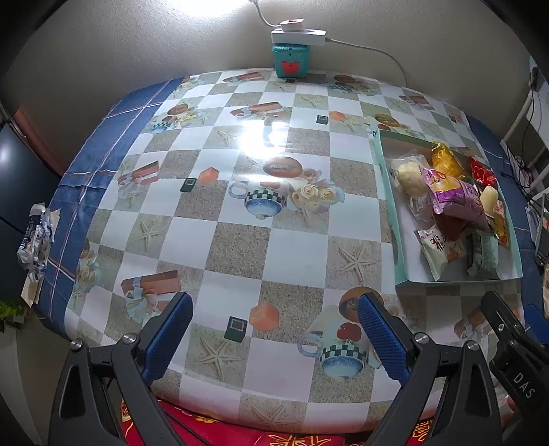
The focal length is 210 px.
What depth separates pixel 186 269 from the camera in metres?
0.226

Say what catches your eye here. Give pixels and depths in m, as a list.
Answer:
- glossy tablecloth (261, 137): 0.301 m

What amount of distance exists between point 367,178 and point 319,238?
116 millimetres

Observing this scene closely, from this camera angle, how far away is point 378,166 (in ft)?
0.881

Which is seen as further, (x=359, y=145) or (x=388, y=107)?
(x=388, y=107)

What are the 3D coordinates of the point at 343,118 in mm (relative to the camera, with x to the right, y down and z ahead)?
(122, -205, 313)

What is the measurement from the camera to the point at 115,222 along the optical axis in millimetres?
259

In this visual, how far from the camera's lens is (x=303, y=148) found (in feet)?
0.943

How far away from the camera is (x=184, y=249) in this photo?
23.6 cm

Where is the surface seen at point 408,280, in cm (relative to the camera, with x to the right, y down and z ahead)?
(13.3, 4.4, 17.4)

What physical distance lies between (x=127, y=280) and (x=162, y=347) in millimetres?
208

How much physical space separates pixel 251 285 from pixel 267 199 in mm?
105

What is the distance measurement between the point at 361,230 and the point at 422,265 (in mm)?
93

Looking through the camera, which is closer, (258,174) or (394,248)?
(394,248)

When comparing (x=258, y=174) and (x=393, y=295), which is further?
(x=258, y=174)

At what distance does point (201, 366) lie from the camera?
178 mm

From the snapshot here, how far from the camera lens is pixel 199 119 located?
0.336 metres

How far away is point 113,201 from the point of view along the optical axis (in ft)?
0.906
